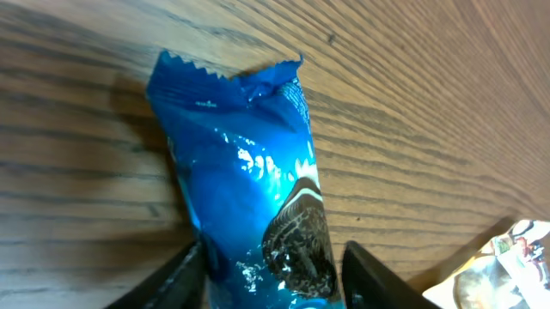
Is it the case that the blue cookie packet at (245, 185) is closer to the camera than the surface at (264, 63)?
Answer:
Yes.
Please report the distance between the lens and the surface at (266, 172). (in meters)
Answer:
0.077 m.
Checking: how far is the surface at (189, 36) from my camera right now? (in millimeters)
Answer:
97 mm.
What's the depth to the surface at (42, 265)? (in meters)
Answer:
0.085 m.
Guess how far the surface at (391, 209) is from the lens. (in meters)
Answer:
0.174 m.
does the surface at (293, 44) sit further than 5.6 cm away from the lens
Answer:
Yes.
